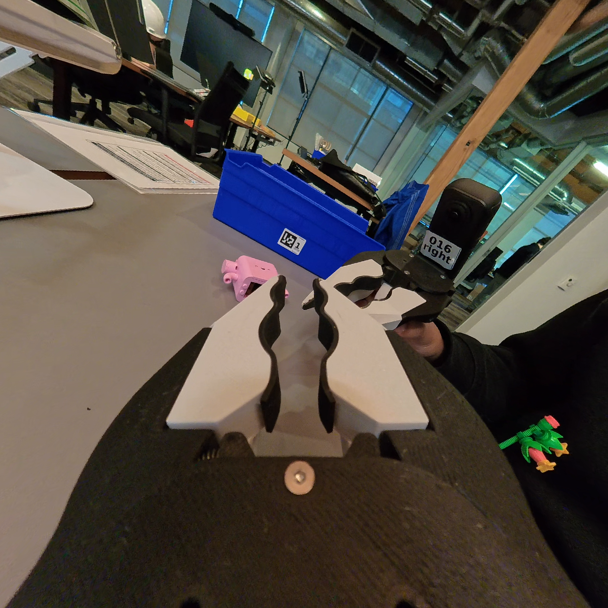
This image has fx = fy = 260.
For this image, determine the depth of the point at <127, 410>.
About 0.07 meters.

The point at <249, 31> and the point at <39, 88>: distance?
About 3.90 meters.

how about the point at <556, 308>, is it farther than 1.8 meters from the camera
Yes.

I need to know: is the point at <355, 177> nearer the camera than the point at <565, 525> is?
No.

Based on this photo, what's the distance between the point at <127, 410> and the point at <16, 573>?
About 0.09 meters.

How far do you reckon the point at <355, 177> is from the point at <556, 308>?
About 2.59 meters.

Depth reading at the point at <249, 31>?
About 4.62 meters.

